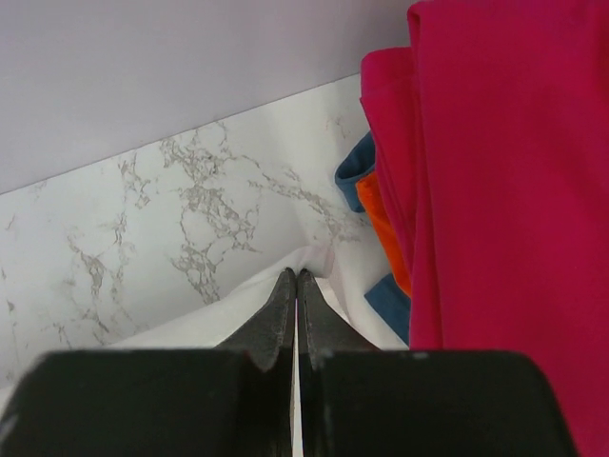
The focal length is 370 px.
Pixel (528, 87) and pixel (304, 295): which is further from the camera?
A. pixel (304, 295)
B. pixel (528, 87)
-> B. pixel (528, 87)
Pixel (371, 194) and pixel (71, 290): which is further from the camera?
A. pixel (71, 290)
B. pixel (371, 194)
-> A. pixel (71, 290)
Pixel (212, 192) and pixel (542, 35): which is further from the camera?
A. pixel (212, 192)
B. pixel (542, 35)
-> A. pixel (212, 192)
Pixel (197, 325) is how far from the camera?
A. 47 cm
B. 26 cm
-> B. 26 cm
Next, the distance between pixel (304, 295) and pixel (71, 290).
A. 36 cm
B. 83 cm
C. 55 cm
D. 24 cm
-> D. 24 cm
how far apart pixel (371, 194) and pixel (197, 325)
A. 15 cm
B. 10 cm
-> A. 15 cm
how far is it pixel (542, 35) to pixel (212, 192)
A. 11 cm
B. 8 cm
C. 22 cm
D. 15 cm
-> C. 22 cm
